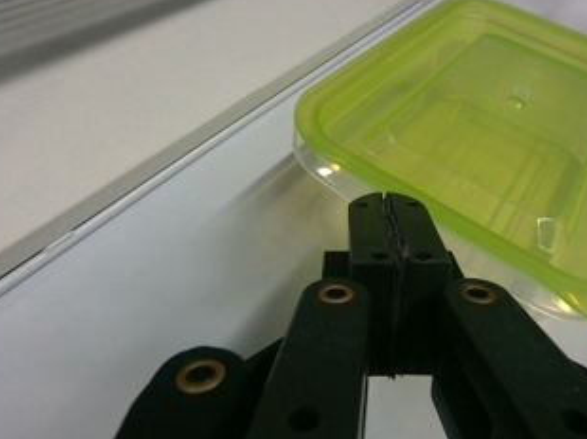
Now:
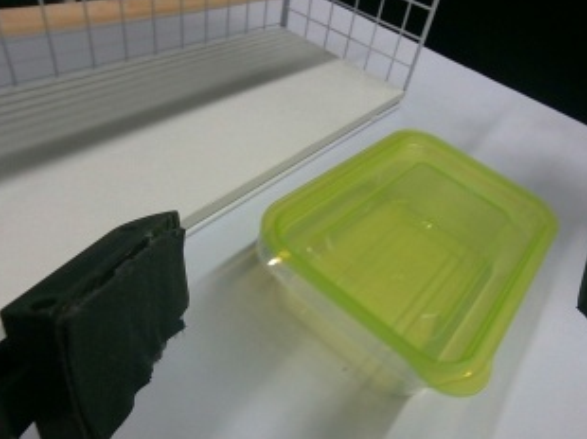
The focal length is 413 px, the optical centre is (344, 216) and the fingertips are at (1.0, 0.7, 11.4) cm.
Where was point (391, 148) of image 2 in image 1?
[446, 18]
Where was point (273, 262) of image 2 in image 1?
[325, 169]
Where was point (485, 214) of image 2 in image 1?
[579, 92]
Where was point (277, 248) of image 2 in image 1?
[327, 149]
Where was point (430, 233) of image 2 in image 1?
[503, 129]
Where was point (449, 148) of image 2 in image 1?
[521, 13]
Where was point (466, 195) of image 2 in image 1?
[552, 70]
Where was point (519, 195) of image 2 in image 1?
out of view
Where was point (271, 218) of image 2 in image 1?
[307, 112]
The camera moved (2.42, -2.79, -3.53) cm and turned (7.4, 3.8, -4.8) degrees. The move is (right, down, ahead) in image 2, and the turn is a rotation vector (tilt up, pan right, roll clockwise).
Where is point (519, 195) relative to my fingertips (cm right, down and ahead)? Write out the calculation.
Same point in image 1: out of view, so can't triangulate
Depth ~ 24.0 cm
Right of the camera = (x - centre x) * depth / focal length = (519 - 344) * 24.0 / 413 = 10.2 cm
Down from the camera = (y - centre y) * depth / focal length = (195 - 216) * 24.0 / 413 = -1.2 cm
Offset = (right, down, depth) - fingertips = (10.2, -1.2, 24.0) - (1.0, 0.7, 11.4) = (9.2, -1.9, 12.6) cm
Between the fingers? no
